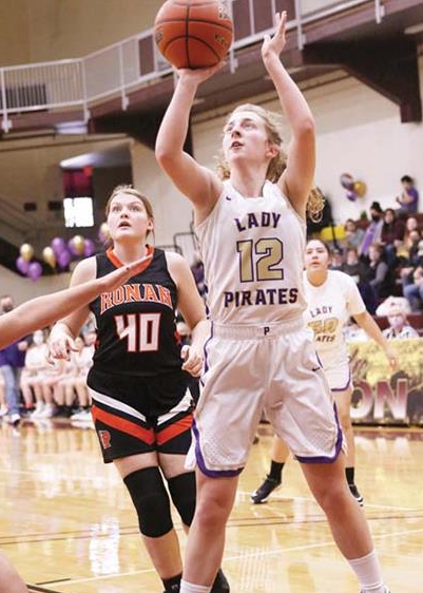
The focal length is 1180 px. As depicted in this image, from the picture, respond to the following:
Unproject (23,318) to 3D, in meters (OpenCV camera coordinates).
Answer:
(-0.51, 0.06, 3.23)

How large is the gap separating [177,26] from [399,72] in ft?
53.7

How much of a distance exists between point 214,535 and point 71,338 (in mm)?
1122

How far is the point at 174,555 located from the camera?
16.5 feet

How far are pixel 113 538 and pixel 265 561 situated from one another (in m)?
1.40

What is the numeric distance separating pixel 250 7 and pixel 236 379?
1751 cm

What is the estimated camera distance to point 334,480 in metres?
4.20

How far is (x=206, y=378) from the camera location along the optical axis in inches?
166

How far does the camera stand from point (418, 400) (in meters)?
13.8

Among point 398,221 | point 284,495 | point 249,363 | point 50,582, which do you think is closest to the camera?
point 249,363

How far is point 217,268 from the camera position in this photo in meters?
4.27

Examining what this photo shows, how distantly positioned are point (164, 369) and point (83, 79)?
21010 mm

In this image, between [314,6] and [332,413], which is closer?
[332,413]

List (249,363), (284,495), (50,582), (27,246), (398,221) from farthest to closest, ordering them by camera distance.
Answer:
(27,246) → (398,221) → (284,495) → (50,582) → (249,363)

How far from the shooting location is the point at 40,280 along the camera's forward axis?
2953 centimetres

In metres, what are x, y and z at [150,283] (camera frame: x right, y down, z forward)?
(-0.27, -0.06, 5.20)

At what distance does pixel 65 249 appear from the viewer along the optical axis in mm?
26862

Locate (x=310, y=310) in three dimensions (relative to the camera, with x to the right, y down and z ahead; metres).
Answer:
(0.69, 0.10, 8.20)

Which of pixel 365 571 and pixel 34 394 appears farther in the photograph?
pixel 34 394

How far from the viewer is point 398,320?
1459 cm

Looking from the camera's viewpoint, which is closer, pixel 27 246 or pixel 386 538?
pixel 386 538

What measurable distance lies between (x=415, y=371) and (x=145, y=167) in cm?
1473

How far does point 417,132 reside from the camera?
20.2 meters
